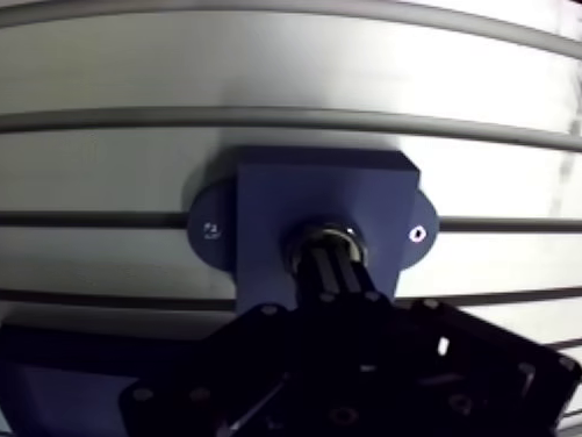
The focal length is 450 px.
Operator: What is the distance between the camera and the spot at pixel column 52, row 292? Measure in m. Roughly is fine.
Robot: 0.22 metres
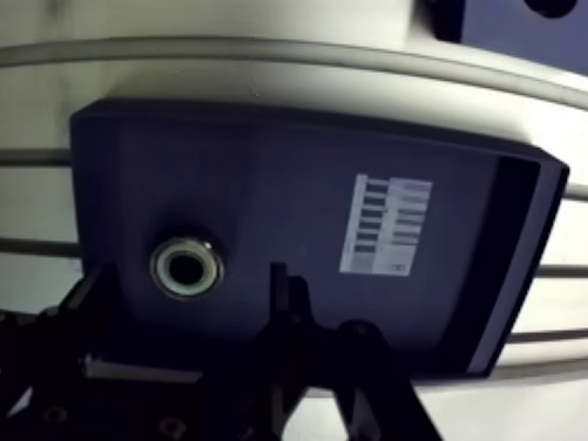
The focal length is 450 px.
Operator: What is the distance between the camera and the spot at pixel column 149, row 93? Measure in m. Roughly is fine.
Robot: 0.18 metres
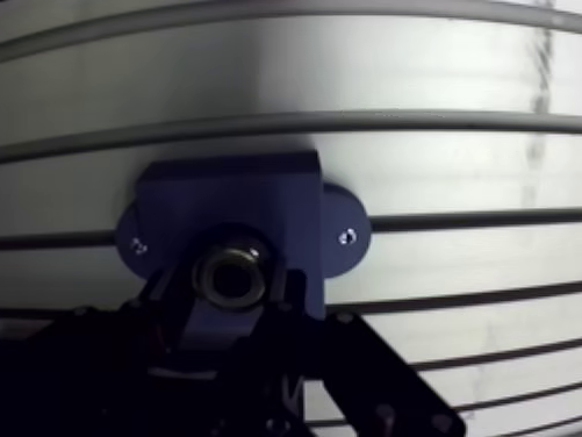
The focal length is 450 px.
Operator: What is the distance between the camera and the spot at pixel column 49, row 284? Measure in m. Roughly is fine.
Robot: 0.22 metres
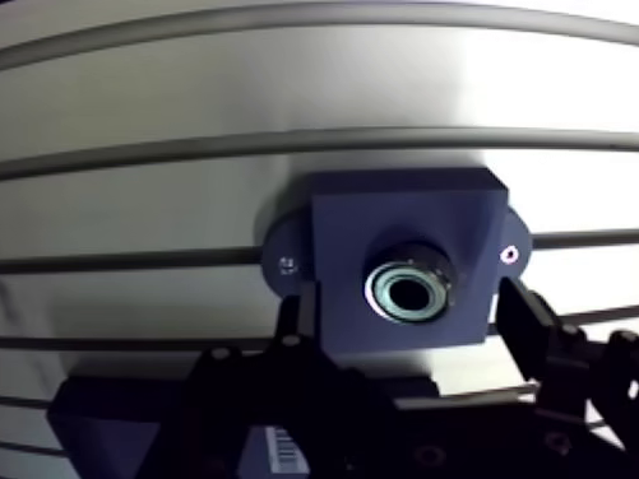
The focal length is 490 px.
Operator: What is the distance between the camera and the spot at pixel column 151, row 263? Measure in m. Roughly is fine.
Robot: 0.22 metres
